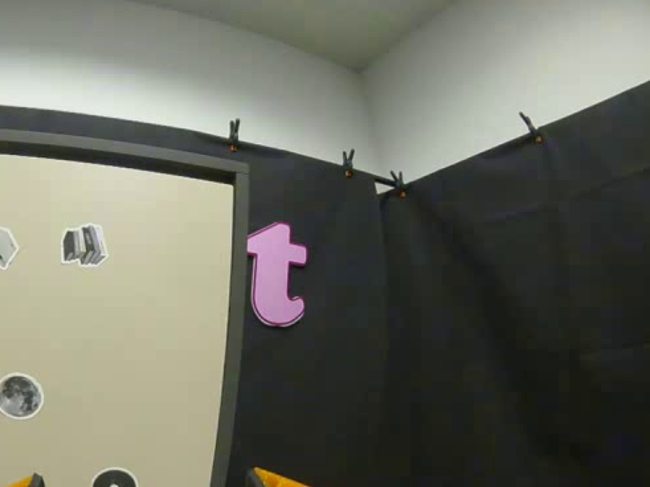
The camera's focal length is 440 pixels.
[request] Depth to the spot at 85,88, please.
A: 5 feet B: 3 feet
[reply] A
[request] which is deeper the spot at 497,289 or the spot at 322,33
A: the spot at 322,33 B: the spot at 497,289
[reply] A
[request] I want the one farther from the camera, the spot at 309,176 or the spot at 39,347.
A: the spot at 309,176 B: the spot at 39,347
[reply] A
